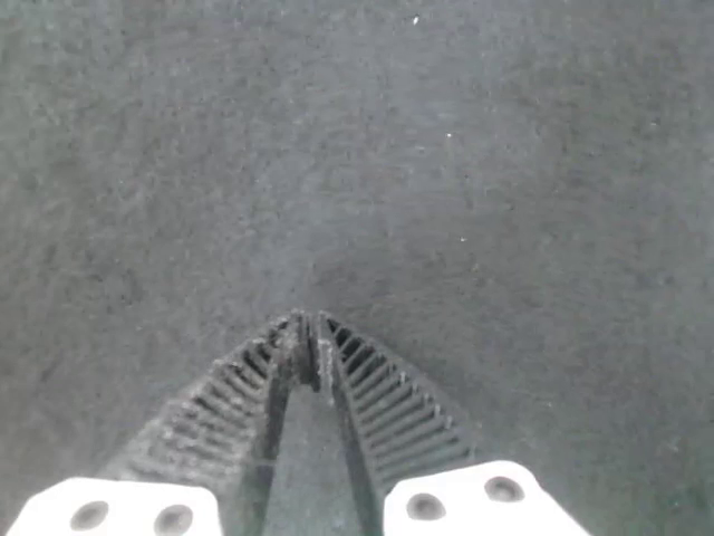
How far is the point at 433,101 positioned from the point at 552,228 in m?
0.046

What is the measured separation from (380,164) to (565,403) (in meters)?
0.080

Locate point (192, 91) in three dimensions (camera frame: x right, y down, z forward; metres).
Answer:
(-0.041, -0.043, 0.131)

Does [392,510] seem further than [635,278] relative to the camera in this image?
No

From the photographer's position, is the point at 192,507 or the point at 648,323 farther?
the point at 648,323

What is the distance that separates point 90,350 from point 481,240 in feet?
0.347

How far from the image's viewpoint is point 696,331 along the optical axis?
0.137 meters

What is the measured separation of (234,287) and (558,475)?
0.100 metres

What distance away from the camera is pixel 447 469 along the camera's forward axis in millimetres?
80

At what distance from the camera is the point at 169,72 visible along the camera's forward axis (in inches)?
5.14

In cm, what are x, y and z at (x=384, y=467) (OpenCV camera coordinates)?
(0.5, 3.4, 8.2)

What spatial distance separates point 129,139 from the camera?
0.131 metres

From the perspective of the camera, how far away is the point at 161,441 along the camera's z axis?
0.085 m

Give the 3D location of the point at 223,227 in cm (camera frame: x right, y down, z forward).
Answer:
(-3.3, -0.9, 13.2)

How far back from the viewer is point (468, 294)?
0.135 meters

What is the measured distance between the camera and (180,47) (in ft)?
0.428

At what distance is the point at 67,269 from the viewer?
131mm

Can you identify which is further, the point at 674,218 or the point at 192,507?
the point at 674,218

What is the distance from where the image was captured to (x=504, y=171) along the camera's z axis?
134 millimetres

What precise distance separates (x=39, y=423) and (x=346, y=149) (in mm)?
107
